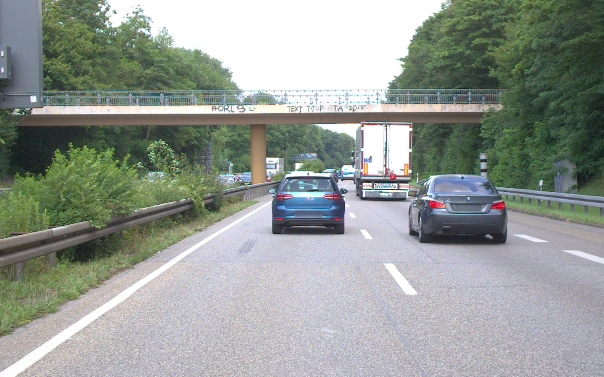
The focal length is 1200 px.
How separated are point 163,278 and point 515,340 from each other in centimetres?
700

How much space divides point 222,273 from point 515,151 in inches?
2123

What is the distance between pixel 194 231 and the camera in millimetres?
28159

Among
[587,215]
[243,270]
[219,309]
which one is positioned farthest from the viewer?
[587,215]

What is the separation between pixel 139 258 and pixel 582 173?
112 ft

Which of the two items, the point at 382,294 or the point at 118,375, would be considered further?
the point at 382,294

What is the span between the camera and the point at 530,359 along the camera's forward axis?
9.81 meters

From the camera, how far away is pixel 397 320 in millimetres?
12326

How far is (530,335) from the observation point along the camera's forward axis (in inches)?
445

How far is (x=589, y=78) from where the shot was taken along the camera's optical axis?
1689 inches

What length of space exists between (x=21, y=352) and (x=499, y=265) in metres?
11.1

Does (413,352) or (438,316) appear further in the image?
(438,316)

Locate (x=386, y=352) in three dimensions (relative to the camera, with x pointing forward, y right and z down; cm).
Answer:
(1011, 71, 138)

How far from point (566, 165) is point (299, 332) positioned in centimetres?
3988

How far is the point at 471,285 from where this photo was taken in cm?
1617

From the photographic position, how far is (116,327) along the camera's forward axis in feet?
38.1

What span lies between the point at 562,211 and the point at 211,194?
1318 cm

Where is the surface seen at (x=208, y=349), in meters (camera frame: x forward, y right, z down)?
(10.16, -0.80, 1.36)

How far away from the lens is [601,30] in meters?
43.8

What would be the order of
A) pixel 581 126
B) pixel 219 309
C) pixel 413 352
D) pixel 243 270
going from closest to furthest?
pixel 413 352, pixel 219 309, pixel 243 270, pixel 581 126

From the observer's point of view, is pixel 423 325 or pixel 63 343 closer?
pixel 63 343

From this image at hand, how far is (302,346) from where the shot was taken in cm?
1056

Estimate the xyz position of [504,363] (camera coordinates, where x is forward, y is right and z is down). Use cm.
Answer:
(960, 163, 139)
